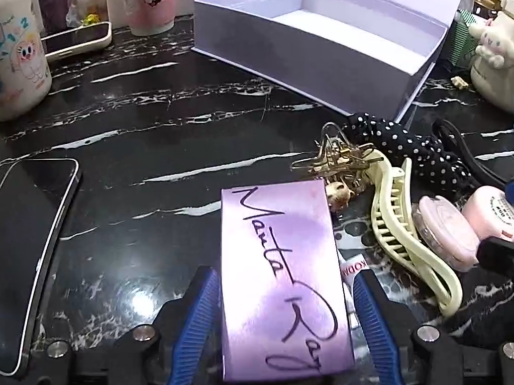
(1) For someone facing the lens head-on, which arm, left or right, would have to reach across their body to touch the phone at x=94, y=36?
Solution: Left
(2) To lose sight of the polka-dot scrunchie as quickly as possible by panning, which way should the camera go, right or left?
Solution: Left
(3) To narrow the gap between the polka-dot scrunchie and the phone by nudging only the phone, which side of the phone do you touch, right or left, in the camera's view?
Solution: Left
(4) Suppose someone stood far beyond both objects, looking straight back toward the camera. Which would be nearer to them, the polka-dot scrunchie or the phone?
Solution: The phone
